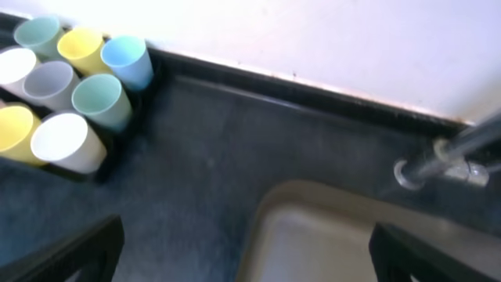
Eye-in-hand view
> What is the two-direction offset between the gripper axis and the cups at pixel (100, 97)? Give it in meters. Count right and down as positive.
-0.251, 0.059
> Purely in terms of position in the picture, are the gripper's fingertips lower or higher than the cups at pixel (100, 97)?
lower
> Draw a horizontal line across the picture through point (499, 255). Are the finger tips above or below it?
above
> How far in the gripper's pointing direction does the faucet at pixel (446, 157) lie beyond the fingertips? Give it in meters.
0.225
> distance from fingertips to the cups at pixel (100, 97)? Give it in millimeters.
417
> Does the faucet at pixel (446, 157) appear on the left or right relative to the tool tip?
right
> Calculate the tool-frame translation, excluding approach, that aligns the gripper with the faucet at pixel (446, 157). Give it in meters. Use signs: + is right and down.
0.262, 0.106
